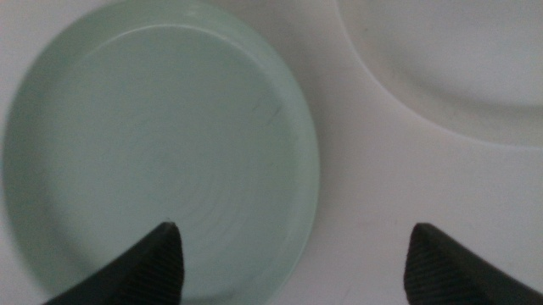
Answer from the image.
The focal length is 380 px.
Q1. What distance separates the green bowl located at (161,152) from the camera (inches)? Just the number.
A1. 8.6

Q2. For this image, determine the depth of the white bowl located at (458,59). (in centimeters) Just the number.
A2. 19.3

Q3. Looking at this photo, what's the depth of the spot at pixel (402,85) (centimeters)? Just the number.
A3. 20.0

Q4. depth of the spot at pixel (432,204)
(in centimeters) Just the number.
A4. 19.8

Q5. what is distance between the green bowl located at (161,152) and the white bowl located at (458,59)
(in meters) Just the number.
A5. 0.165

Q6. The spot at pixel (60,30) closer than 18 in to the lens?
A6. yes

